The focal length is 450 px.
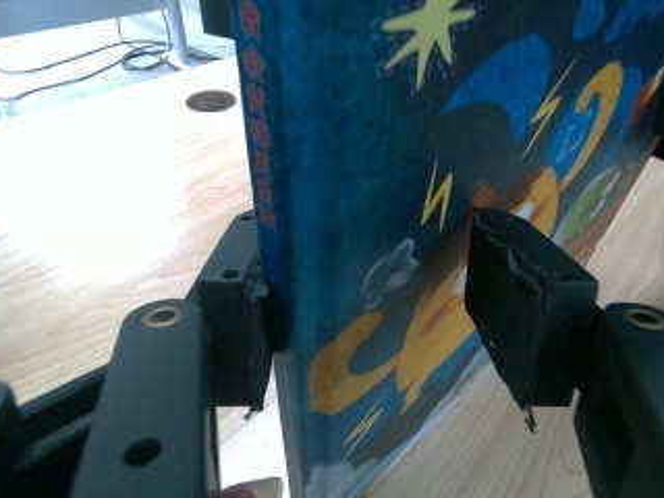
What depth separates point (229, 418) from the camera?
0.708ft

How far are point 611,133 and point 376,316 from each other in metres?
0.120

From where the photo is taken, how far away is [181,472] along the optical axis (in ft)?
0.155

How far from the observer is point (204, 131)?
40.7 centimetres

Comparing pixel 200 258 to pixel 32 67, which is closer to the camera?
pixel 200 258

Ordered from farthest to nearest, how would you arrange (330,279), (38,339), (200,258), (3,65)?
(3,65) → (200,258) → (38,339) → (330,279)

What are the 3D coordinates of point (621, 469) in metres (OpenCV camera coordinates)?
(0.040, 0.031, 0.060)

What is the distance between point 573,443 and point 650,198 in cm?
24.4

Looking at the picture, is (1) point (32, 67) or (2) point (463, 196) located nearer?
(2) point (463, 196)

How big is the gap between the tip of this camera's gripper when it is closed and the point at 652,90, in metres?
0.129

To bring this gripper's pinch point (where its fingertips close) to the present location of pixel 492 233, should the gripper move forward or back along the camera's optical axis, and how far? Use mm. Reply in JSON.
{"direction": "back", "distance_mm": 24}

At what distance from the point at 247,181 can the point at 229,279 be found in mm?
288

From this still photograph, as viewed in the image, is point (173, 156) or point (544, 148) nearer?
point (544, 148)

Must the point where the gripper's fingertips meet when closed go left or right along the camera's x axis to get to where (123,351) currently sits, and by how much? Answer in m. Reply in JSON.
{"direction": "left", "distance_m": 0.044}

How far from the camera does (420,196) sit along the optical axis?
76mm

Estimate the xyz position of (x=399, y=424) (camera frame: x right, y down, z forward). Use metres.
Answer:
(0.024, 0.061, 0.155)

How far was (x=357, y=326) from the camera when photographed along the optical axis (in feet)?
0.280

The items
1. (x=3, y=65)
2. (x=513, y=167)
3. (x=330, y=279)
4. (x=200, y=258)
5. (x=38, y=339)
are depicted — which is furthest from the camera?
(x=3, y=65)

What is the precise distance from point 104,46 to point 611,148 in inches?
93.72

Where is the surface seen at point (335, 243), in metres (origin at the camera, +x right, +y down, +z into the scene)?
(0.001, -0.001, 0.067)

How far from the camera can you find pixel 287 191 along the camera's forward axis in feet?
0.199

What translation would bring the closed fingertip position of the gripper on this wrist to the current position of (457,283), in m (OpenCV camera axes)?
(0.018, 0.002, 0.002)

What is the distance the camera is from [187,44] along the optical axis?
2.068 m

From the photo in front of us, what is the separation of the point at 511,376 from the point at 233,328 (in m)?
0.052

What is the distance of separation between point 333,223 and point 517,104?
4.8 cm

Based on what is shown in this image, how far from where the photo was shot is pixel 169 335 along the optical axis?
2.66 inches

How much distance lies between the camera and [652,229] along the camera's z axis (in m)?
0.324
